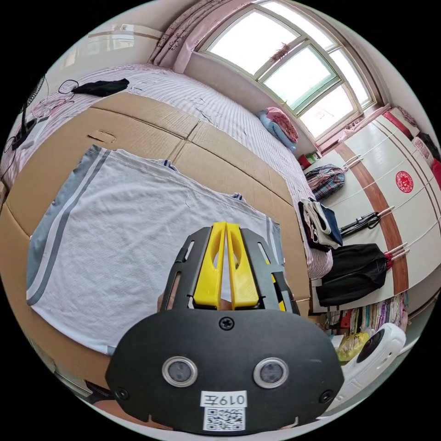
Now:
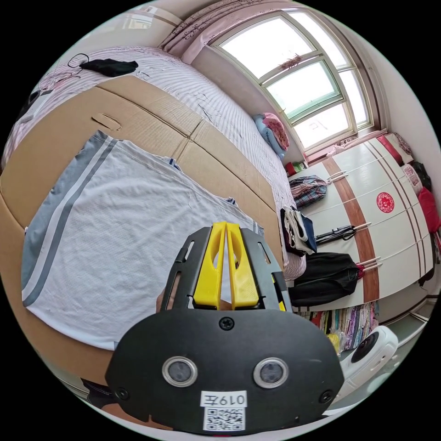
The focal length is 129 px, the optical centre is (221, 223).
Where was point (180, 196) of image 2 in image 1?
[176, 196]
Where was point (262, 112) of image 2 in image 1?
[264, 107]
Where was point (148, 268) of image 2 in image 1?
[141, 273]
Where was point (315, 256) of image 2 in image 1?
[341, 249]
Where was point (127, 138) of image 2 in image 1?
[121, 147]
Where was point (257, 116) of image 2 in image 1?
[260, 112]
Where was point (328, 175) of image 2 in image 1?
[344, 162]
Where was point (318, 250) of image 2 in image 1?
[344, 243]
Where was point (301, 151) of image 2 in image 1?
[311, 141]
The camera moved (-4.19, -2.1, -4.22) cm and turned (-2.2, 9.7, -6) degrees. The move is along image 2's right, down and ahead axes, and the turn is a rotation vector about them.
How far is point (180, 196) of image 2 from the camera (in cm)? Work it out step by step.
Same point in image 1: (176, 196)
Lens distortion: small
Without the rotation = (176, 196) rotated by (2.2, -9.7, 6) degrees = (153, 182)
Parallax in x = 153 − 180 = -27 px
Pixels from centre = 153 − 221 = -68 px
Depth = (focal length × move right − pixels from centre × move ahead) / parallax = (129 × (-4.19) − (-68) × (-4.22)) / (-27) = (-540.51 − 286.96) / (-27) = -827.47 / (-27) = 30.6 cm
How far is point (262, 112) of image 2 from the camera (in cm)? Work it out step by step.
Same point in image 1: (264, 107)
Lens distortion: too large to triangulate
Depth ≈ 155.0 cm
